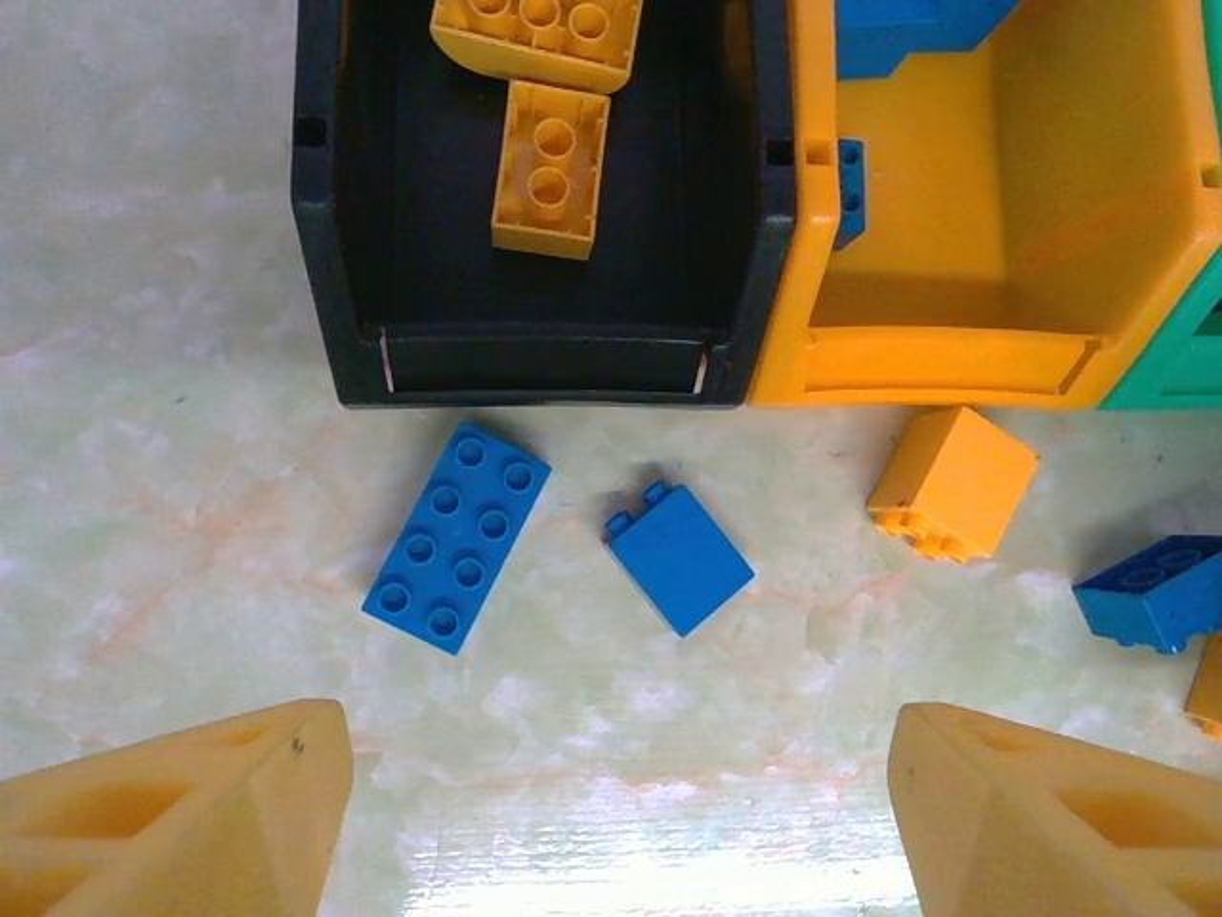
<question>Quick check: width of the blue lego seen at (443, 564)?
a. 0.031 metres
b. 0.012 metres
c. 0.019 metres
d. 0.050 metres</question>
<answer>a</answer>
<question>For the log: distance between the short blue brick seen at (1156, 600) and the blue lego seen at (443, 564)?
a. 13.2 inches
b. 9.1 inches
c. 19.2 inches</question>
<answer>b</answer>
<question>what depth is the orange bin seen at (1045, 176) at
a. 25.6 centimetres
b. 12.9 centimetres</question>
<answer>a</answer>
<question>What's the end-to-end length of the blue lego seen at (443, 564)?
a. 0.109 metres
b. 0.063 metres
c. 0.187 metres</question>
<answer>b</answer>
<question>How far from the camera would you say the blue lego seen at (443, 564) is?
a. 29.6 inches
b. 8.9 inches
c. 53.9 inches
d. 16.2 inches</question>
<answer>b</answer>
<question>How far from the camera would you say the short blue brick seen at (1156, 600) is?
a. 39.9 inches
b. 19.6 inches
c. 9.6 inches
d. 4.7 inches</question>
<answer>c</answer>
